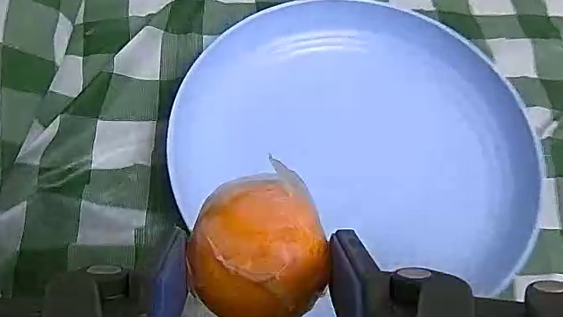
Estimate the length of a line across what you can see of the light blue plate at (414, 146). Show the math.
Actual span ≈ 20.2 cm
Edge pixels: (180, 88), (544, 176)
Span in the image = √((544 − 180)² + (176 − 88)²) = 374 px
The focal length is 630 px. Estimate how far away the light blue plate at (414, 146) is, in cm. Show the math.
Distance from the camera = focal length × actual span ÷ span in the image = 630 × 20.2 ÷ 374 = 34.0 cm
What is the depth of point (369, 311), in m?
0.097
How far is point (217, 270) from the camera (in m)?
0.127
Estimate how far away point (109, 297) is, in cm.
9.6
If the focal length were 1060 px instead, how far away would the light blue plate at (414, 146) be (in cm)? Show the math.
Distance from the camera = focal length × actual span ÷ span in the image = 1060 × 20.2 ÷ 374 = 57.3 cm
